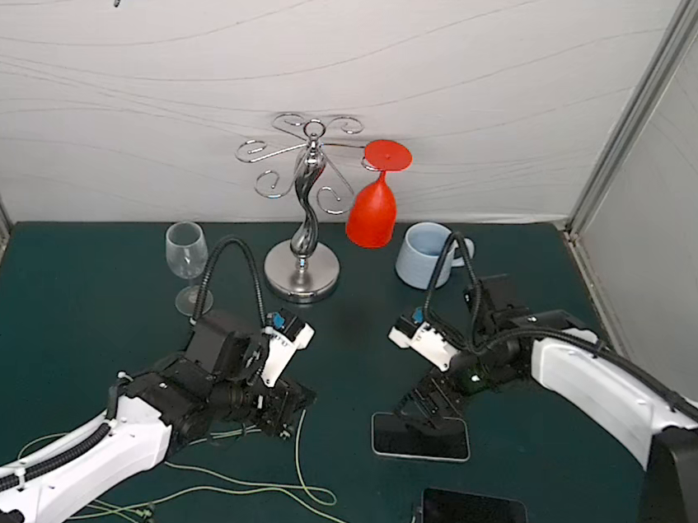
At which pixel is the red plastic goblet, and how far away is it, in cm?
(371, 222), 99.8 cm
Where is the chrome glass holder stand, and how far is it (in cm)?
(306, 268), 115.2 cm
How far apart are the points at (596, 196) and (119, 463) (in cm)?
106.3
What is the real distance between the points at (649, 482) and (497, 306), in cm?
28.8
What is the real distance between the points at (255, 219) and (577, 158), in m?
0.643
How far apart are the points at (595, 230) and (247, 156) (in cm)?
76.1
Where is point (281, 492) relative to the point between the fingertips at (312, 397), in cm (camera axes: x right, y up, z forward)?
-4.1, -15.4, 6.9
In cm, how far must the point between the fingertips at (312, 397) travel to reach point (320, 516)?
19.1
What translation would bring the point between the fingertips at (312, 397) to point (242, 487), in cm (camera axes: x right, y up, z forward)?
-9.9, -14.8, 7.2
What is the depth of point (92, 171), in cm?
115.7
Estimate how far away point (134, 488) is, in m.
0.892
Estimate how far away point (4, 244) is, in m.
1.234
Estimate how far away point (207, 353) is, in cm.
65.1
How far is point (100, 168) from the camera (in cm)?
116.4
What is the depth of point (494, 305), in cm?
73.8
